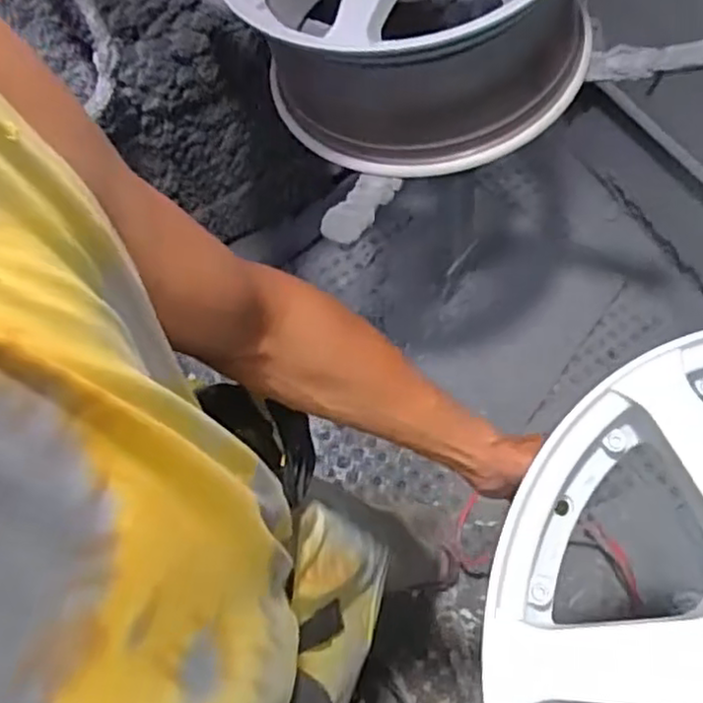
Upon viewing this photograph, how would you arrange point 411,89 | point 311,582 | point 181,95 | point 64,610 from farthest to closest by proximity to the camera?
point 181,95 → point 411,89 → point 311,582 → point 64,610

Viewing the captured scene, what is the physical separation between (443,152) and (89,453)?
2.134ft

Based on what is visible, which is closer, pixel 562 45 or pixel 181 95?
pixel 562 45

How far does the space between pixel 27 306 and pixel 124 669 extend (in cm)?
14.3

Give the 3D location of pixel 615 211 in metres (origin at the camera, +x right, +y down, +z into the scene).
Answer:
(0.668, -0.354, 1.635)

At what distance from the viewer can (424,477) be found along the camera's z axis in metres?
1.54

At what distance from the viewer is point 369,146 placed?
0.84 m

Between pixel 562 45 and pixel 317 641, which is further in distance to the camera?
pixel 562 45

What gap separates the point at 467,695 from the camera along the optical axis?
132.4 cm

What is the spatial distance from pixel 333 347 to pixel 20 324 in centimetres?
26.6

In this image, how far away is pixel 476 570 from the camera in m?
1.35

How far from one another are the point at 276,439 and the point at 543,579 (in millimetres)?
245

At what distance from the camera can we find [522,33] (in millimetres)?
756

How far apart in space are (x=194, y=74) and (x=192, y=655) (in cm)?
107.4

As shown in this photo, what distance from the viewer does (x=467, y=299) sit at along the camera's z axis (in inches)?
65.95

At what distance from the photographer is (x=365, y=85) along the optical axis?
782 mm

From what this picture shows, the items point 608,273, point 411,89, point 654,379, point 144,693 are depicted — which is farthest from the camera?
point 608,273

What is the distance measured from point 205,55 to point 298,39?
55.8 cm

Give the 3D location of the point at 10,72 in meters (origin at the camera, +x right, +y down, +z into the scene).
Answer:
(-0.113, -0.096, 0.252)

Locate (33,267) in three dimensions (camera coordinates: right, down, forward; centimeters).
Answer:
(-9.8, -2.8, 24.0)

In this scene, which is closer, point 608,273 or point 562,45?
point 562,45

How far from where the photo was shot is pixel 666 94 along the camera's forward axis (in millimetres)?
1300

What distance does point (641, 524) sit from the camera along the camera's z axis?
1415 millimetres
